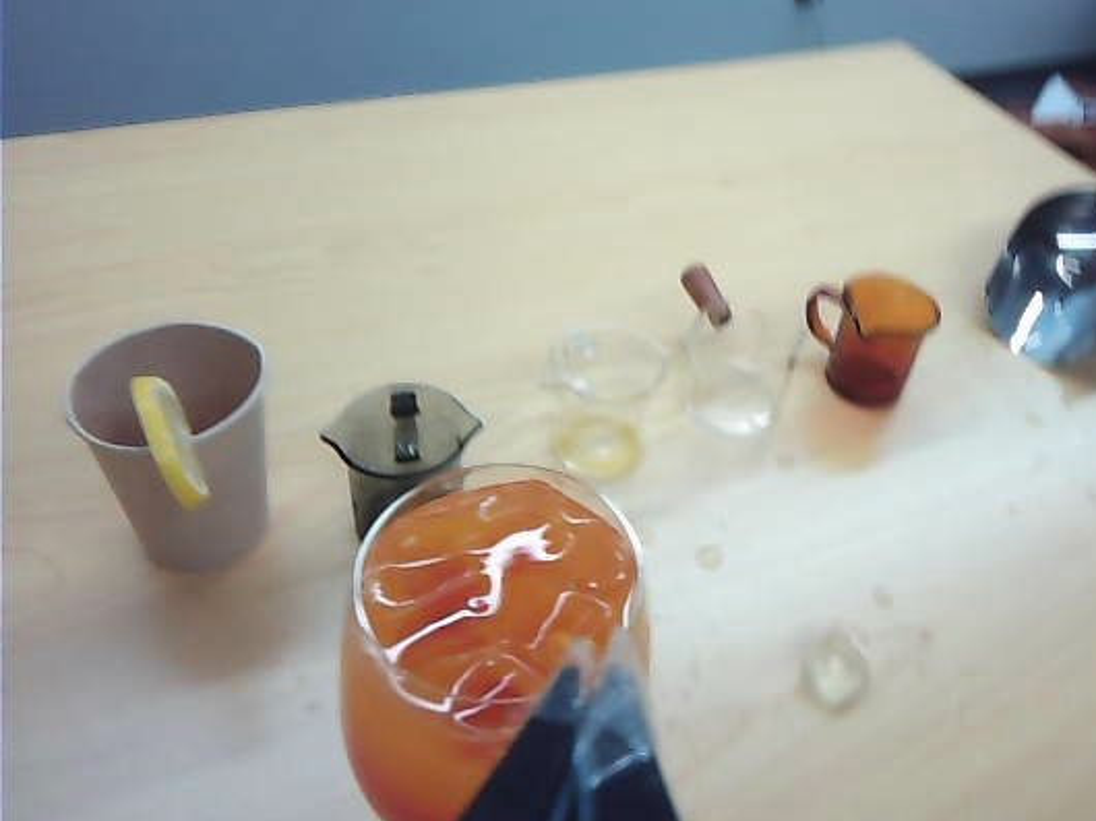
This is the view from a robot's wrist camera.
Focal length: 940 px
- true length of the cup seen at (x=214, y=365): 10.6 centimeters
